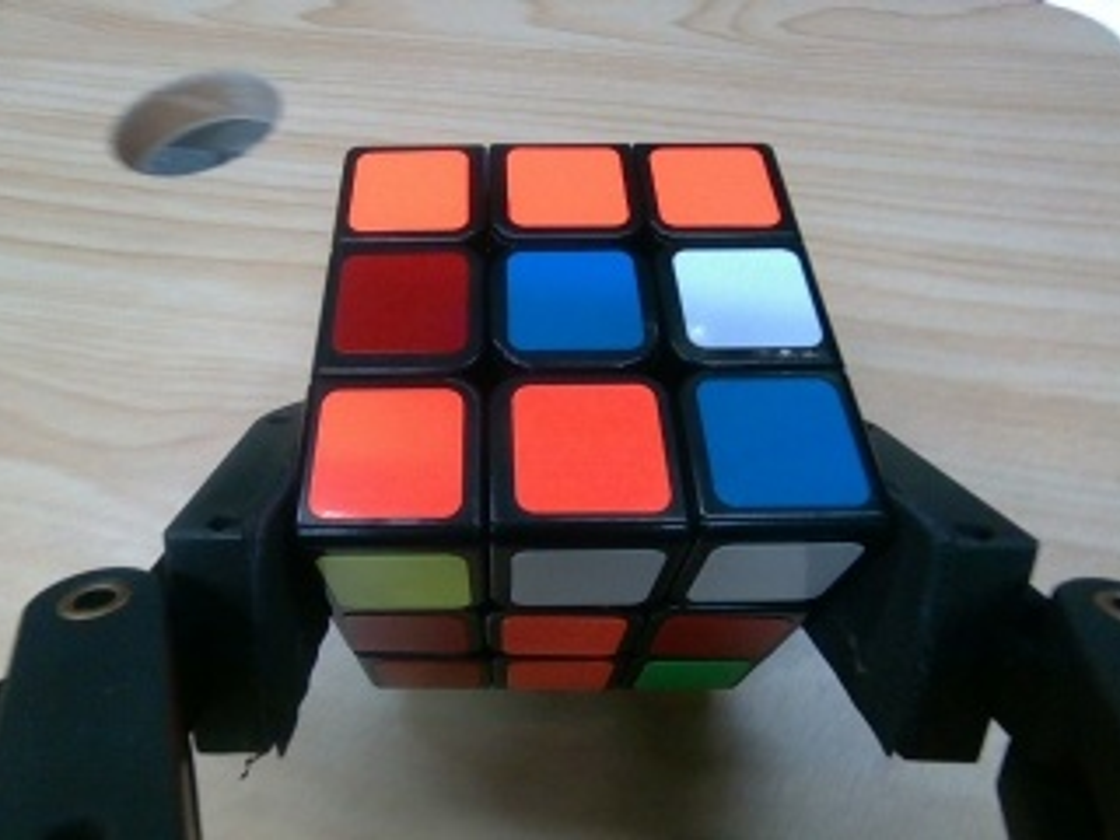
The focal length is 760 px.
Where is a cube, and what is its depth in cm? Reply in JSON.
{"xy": [582, 400], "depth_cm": 7.3}
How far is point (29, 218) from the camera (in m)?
0.20
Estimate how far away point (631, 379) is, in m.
0.07
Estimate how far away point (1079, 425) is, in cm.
14.0
